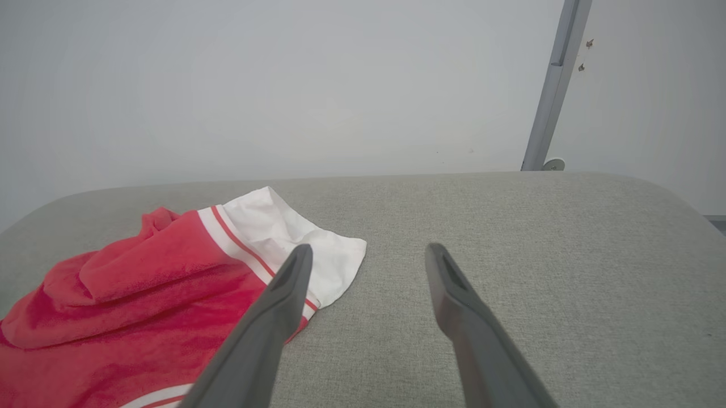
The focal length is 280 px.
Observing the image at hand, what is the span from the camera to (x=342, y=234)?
1.056ft

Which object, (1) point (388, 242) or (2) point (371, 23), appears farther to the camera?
(2) point (371, 23)

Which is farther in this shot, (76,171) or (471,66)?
(76,171)

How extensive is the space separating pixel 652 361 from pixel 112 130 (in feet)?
2.962

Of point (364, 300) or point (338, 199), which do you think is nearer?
point (364, 300)

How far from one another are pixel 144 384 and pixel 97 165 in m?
0.712

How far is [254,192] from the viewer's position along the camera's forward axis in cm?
24.9

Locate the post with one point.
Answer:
(552,85)

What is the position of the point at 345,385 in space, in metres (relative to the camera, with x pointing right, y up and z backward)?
(-0.013, -0.133, -0.207)

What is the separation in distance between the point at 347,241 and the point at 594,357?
0.220 m

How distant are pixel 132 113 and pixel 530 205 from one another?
74.2 centimetres

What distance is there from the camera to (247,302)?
233mm

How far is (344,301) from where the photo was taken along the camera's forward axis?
255 mm

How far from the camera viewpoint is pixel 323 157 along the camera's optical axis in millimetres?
602

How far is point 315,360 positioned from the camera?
0.221m

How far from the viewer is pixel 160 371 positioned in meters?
0.200

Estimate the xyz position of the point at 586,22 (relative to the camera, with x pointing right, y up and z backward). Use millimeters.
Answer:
(382, 310, -463)

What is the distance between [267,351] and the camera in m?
0.071
